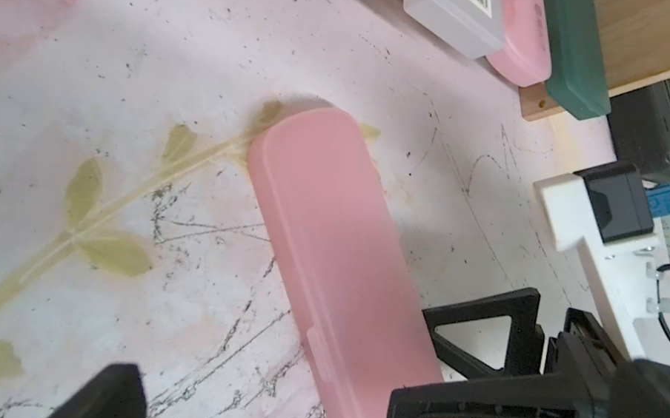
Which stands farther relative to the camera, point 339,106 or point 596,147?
point 596,147

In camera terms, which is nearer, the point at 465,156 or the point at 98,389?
the point at 98,389

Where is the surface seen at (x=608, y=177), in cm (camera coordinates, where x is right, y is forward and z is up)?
(12.8, 22.5, 1.4)

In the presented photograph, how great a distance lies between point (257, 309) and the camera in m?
0.26

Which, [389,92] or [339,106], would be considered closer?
[339,106]

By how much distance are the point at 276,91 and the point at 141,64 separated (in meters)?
0.08

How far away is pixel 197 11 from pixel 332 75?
94mm

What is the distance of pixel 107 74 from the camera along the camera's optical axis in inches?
8.79

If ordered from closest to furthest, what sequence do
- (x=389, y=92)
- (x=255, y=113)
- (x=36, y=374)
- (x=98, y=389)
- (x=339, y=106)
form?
(x=98, y=389), (x=36, y=374), (x=255, y=113), (x=339, y=106), (x=389, y=92)

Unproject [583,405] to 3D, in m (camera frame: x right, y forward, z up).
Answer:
(0.092, 0.192, -0.066)

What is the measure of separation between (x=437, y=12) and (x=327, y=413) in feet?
0.68

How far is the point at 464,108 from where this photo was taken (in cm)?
41.6

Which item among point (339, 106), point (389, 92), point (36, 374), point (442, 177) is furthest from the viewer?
point (442, 177)

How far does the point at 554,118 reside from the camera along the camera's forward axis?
54.4 cm

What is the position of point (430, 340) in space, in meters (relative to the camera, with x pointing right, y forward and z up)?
(0.058, 0.311, -0.070)

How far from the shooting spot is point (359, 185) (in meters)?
0.29

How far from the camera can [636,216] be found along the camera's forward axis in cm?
22.6

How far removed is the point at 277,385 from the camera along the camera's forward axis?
0.854 feet

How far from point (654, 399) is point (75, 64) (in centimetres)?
22.6

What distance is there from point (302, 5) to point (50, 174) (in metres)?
0.17

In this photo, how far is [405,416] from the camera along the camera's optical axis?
231mm

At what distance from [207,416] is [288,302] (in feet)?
0.19

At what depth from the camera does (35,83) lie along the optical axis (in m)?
0.20
